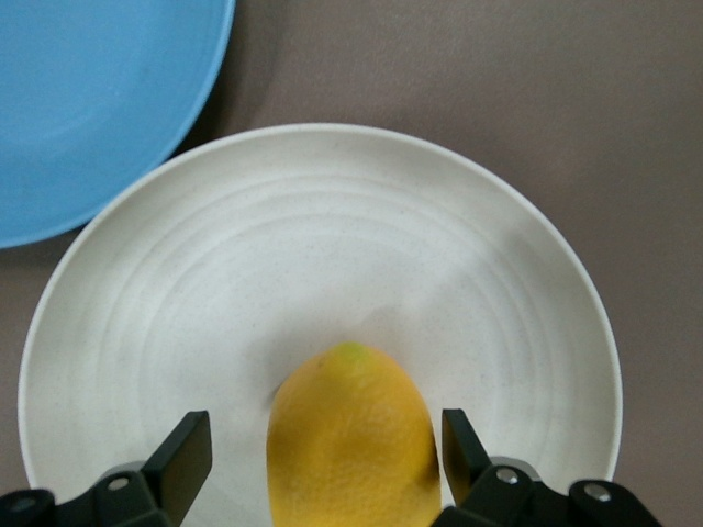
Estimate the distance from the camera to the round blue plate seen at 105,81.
16.3 cm.
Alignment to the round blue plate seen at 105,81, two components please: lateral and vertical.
8.5 cm left and 13.0 cm up.
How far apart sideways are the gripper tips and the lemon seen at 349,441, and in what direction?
0.9 cm right.
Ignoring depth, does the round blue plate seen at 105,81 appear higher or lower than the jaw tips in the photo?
Higher.
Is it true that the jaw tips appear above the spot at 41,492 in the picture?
Yes.
